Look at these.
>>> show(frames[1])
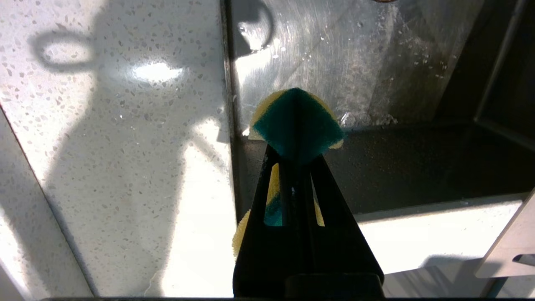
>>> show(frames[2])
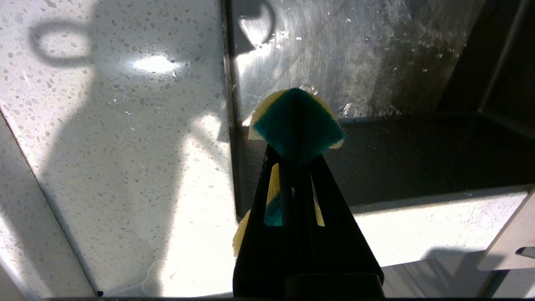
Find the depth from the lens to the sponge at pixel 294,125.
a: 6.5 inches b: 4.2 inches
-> b
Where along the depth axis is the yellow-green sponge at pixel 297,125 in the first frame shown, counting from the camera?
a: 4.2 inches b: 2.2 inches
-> a
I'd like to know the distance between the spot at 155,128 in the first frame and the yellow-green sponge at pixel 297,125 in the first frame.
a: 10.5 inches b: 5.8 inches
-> b
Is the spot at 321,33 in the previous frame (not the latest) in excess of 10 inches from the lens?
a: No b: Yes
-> b
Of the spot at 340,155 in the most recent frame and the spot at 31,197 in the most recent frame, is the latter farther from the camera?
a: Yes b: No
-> b
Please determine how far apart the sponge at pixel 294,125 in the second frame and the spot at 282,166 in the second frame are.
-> 0.7 inches
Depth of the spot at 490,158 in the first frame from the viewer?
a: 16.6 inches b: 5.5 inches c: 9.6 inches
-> a
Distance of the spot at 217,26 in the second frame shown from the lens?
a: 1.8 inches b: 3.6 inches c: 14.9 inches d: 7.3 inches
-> d
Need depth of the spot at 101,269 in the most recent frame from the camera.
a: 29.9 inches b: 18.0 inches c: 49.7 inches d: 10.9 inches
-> d
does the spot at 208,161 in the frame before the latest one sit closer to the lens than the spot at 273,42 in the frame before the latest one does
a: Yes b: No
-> a
